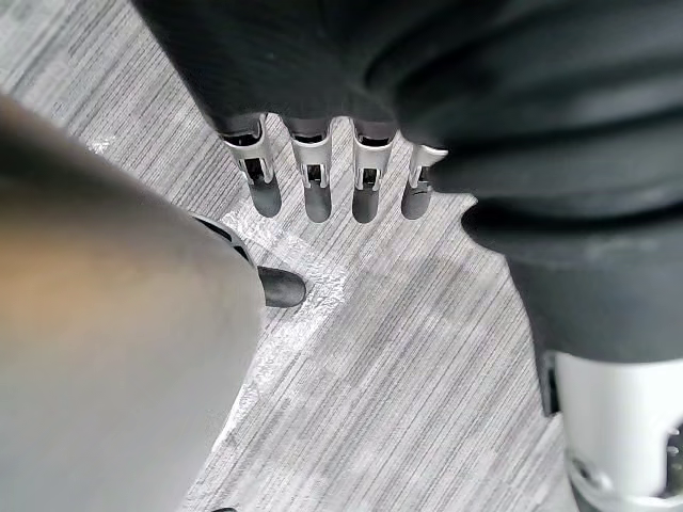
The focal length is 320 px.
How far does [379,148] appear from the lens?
134mm

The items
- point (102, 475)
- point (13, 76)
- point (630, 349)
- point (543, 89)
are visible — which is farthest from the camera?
point (13, 76)

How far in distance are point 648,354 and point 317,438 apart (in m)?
0.61

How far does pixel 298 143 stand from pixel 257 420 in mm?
574

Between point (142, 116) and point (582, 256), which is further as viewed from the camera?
point (142, 116)

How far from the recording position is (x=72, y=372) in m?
0.09

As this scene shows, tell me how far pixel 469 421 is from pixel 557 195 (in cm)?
69.0

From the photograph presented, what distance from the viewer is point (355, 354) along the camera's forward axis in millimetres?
594

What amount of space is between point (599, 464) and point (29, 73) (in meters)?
0.81

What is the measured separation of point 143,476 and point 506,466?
74.6 centimetres

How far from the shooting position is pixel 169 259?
86 millimetres

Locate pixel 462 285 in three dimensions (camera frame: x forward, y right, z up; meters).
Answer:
(0.614, 0.215, -0.036)

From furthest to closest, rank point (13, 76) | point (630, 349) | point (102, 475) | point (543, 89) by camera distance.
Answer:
point (13, 76), point (102, 475), point (630, 349), point (543, 89)

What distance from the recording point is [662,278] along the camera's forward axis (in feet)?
0.20

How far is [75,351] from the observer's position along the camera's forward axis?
0.288 ft

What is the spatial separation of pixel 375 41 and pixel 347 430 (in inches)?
25.53

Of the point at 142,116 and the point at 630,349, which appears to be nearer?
the point at 630,349

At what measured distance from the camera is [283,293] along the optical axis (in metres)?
0.53

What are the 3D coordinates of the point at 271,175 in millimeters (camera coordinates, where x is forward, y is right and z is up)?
(151, -37, 43)

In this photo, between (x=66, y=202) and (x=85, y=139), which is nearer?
(x=66, y=202)

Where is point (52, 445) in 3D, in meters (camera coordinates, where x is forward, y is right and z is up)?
(0.084, -0.079, -0.047)

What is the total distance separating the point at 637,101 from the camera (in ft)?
0.15

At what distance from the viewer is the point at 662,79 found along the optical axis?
0.145 feet
